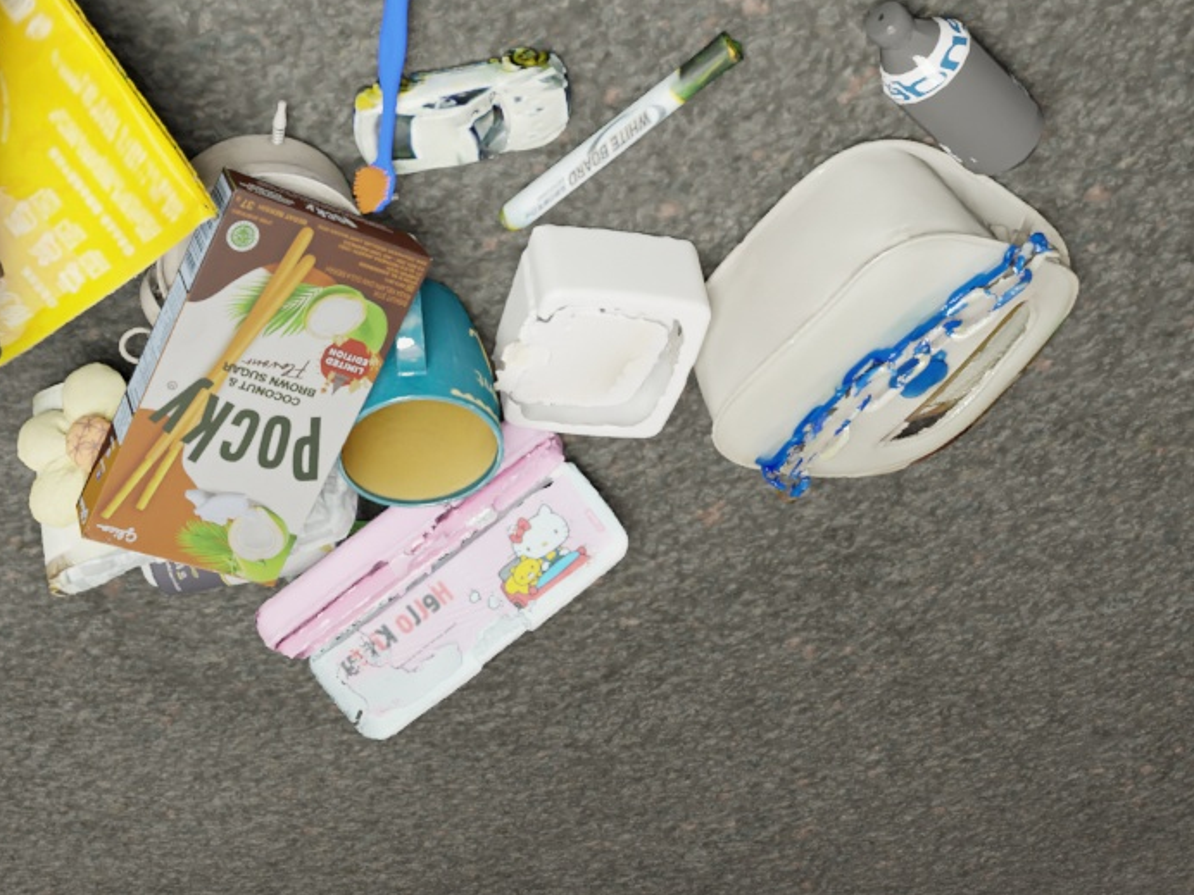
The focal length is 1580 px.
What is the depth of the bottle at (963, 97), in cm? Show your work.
Endpoints: (873, 6), (1023, 161)
Actual span ~ 10.1 cm
Apparent span = sqrt((1023 - 873)**2 + (161 - 6)**2) = 216 px
Depth = focal length * actual span / apparent span = 1580 * 10.1 / 216 = 73.9 cm
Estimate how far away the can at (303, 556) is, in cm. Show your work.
Endpoints: (148, 582), (356, 505)
Actual span ~ 13.0 cm
Apparent span = sqrt((356 - 148)**2 + (582 - 505)**2) = 222 px
Depth = focal length * actual span / apparent span = 1580 * 13.0 / 222 = 92.5 cm
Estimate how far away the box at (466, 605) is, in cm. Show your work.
Endpoints: (318, 683), (590, 479)
Actual span ~ 19.8 cm
Apparent span = sqrt((590 - 318)**2 + (683 - 479)**2) = 340 px
Depth = focal length * actual span / apparent span = 1580 * 19.8 / 340 = 92.0 cm
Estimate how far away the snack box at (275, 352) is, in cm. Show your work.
Endpoints: (333, 207), (174, 562)
Actual span ~ 18.5 cm
Apparent span = sqrt((333 - 174)**2 + (562 - 207)**2) = 389 px
Depth = focal length * actual span / apparent span = 1580 * 18.5 / 389 = 75.1 cm
